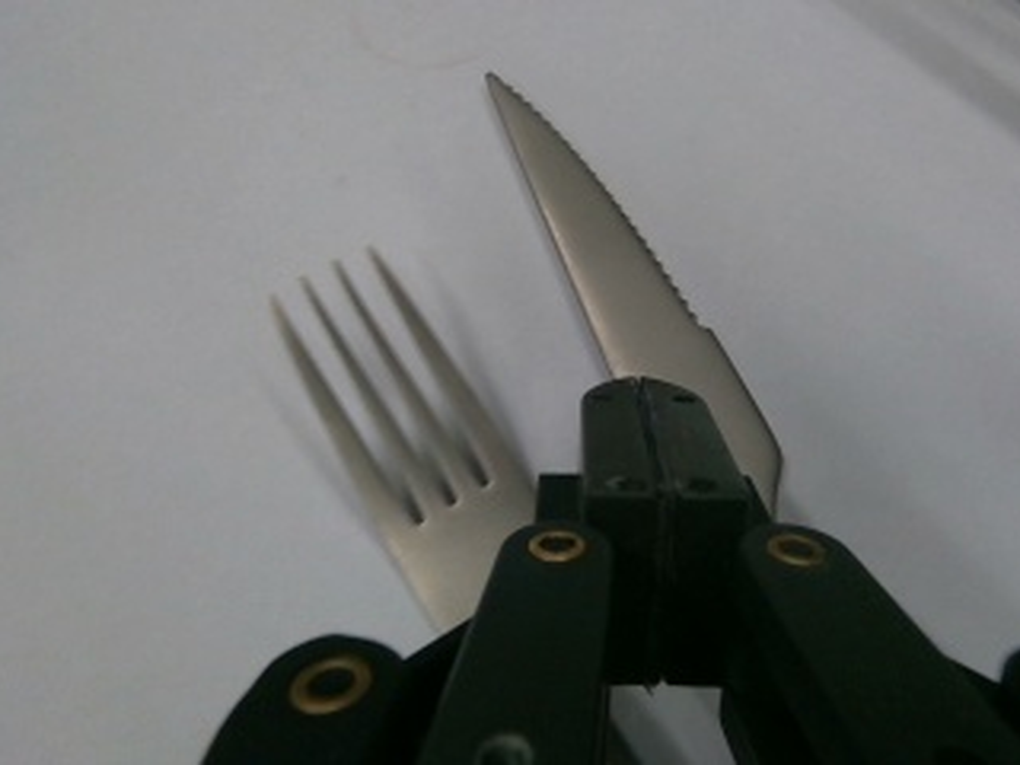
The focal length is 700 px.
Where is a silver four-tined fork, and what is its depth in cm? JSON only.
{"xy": [447, 505], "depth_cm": 10.9}
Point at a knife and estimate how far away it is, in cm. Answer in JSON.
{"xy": [655, 342], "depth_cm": 10.6}
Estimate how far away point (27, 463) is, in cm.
11.6
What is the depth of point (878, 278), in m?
0.12
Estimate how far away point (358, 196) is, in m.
0.14
